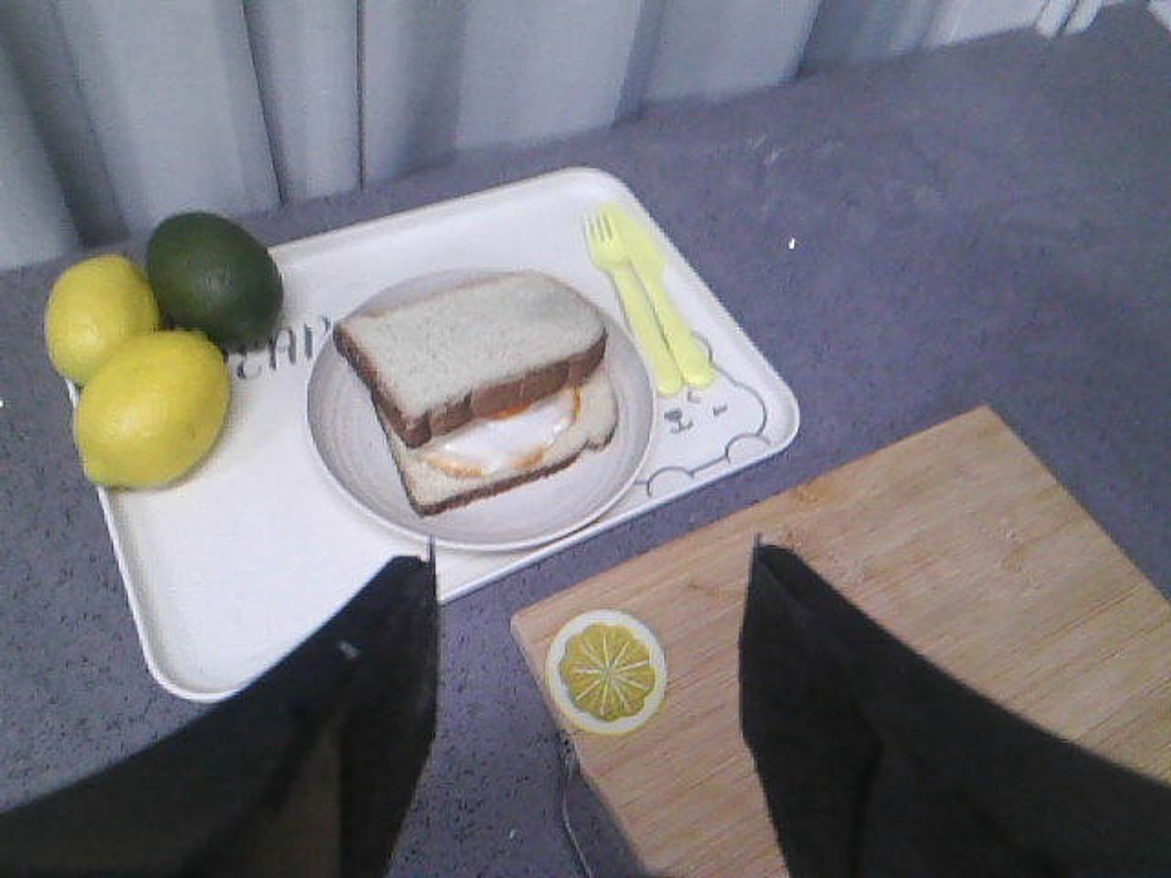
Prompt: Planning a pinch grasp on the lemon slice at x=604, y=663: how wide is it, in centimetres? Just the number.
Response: 5.7

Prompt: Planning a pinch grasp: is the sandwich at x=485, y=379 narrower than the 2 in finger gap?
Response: no

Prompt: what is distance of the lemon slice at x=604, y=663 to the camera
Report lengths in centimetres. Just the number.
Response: 42.4

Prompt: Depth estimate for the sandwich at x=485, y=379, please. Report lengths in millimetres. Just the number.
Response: 468

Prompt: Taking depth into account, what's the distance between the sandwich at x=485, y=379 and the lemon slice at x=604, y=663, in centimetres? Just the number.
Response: 15.4

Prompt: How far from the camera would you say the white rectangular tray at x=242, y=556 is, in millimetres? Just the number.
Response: 453

